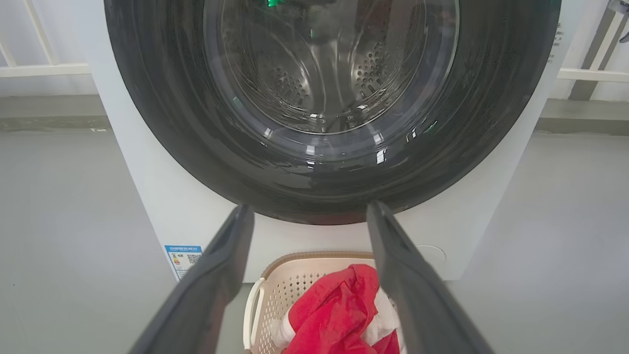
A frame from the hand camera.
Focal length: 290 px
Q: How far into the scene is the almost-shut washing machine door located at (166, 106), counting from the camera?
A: 35.3cm, roughly.
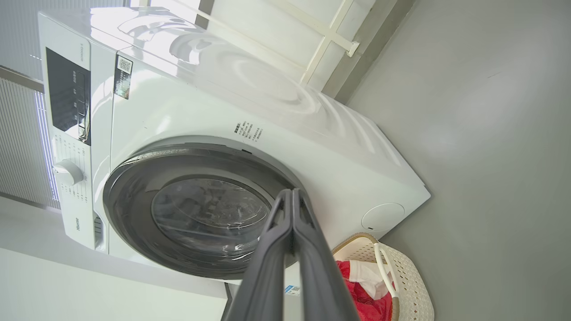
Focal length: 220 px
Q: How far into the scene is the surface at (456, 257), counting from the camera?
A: 43.2cm, roughly.
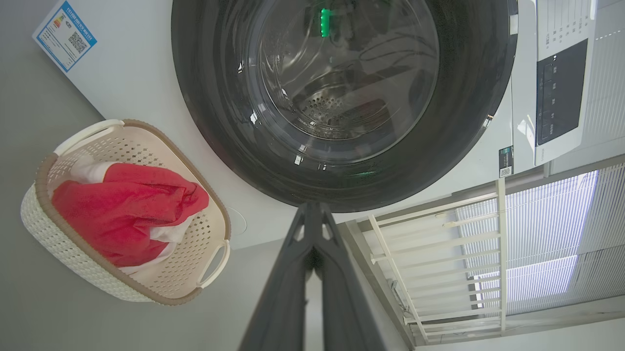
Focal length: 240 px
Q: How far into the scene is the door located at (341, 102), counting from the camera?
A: 43.8cm, roughly.
